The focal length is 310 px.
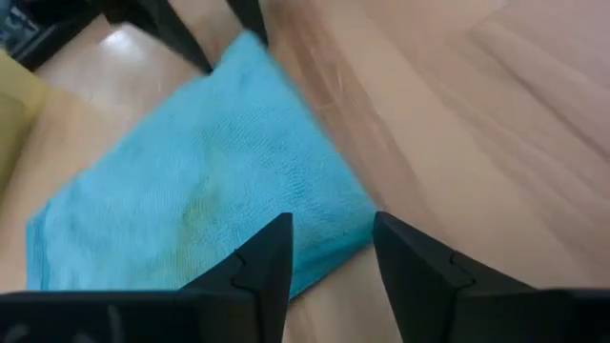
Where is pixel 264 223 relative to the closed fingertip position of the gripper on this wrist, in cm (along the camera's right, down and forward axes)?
(-2.9, 0.2, 2.6)

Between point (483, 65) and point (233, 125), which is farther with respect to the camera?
point (233, 125)

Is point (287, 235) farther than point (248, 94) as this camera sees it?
No

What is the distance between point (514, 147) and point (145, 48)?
32.2 centimetres

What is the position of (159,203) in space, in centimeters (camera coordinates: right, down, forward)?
(-8.4, 1.6, 17.4)

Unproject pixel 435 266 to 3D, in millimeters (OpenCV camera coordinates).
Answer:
(28, 20, 67)

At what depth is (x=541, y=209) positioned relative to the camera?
9.7 cm

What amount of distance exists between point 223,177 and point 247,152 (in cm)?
1.8

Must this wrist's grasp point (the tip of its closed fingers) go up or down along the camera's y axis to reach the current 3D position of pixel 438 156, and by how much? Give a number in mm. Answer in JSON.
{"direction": "up", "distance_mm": 26}

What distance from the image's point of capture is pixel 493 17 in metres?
0.135

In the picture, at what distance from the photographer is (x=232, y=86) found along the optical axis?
182 mm

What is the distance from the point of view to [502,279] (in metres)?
0.062

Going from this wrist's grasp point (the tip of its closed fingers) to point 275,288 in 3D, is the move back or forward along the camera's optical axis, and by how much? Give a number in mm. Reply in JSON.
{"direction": "back", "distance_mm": 38}

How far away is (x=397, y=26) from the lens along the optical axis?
0.522 ft

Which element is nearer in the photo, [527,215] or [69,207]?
[527,215]

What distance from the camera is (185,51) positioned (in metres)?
0.183

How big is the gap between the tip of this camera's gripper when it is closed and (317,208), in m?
0.019

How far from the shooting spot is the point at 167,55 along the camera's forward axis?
0.886 ft

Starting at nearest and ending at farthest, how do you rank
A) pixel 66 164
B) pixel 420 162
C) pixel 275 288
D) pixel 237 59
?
1. pixel 275 288
2. pixel 420 162
3. pixel 237 59
4. pixel 66 164

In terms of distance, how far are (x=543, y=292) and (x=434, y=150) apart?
0.289ft

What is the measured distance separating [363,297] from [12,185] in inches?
14.46

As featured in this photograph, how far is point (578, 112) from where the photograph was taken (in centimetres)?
10.4

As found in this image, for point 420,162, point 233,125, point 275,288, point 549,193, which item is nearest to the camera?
point 275,288

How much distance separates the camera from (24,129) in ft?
1.123

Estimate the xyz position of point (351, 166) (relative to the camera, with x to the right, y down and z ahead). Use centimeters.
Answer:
(1.9, -0.4, 13.6)

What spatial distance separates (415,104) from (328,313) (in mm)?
93

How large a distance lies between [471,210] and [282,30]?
6.50 inches
